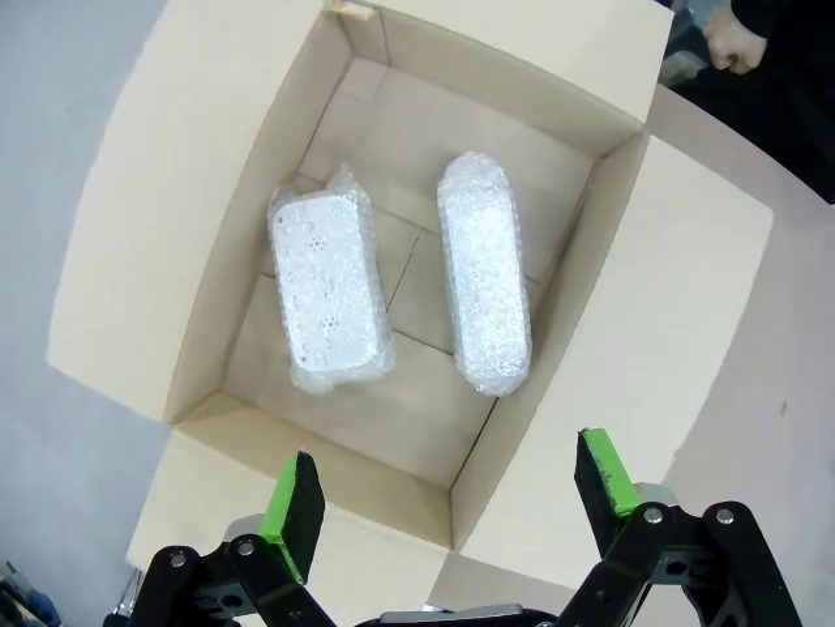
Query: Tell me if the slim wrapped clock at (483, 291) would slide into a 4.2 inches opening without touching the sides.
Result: yes
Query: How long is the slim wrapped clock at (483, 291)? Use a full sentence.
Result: The length of the slim wrapped clock at (483, 291) is about 7.2 inches.
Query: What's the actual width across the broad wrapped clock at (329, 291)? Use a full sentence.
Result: Width-wise, the broad wrapped clock at (329, 291) comes in at 3.2 inches.
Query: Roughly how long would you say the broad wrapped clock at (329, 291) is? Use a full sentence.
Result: The overall length of the broad wrapped clock at (329, 291) works out to 6.0 inches.
